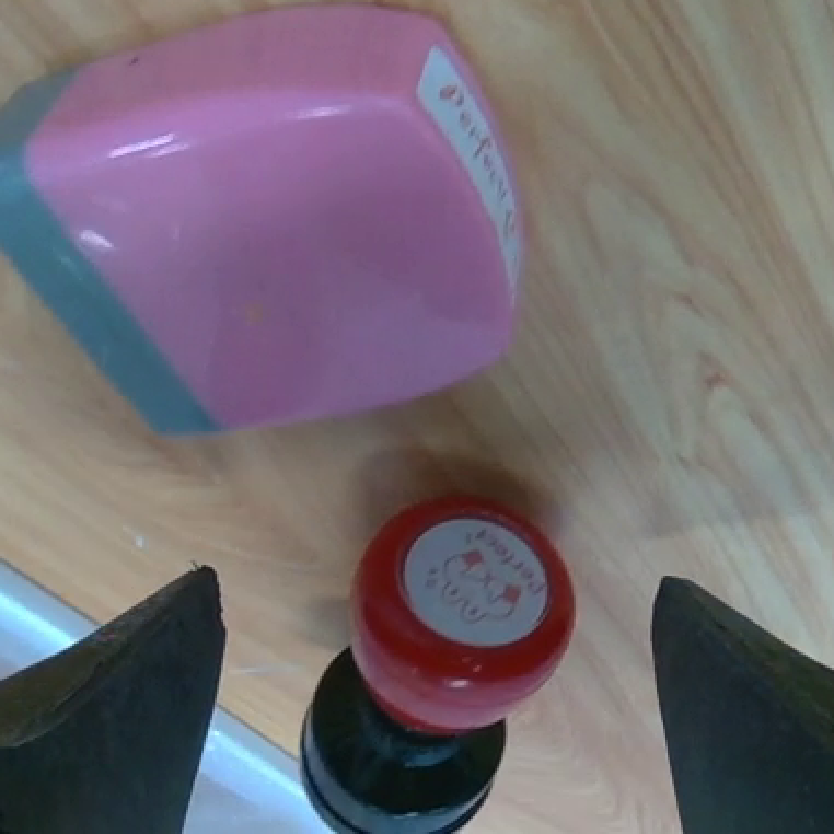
### Find the true width of the pink eraser. Roughly is fine. Reply in plain English.
The real-world width of the pink eraser is close to 5 cm.

